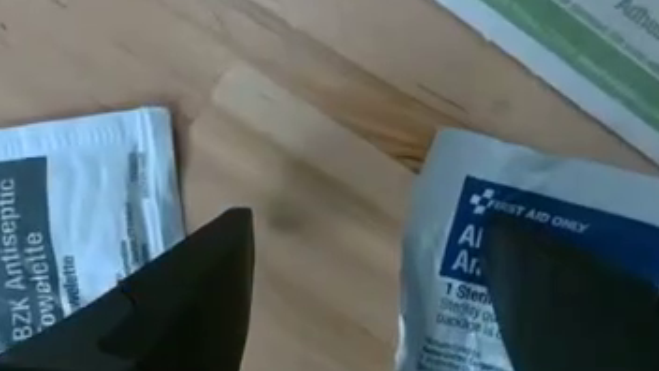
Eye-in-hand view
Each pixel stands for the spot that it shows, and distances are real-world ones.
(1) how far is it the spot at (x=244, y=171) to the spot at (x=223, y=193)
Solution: roughly 0.6 cm
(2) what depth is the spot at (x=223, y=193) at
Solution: roughly 11.3 cm
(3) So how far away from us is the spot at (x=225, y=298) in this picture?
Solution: roughly 8.3 cm
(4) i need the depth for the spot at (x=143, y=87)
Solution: roughly 11.2 cm
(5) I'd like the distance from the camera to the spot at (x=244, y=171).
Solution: roughly 11.2 cm
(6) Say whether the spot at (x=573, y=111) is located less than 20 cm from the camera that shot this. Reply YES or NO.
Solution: YES
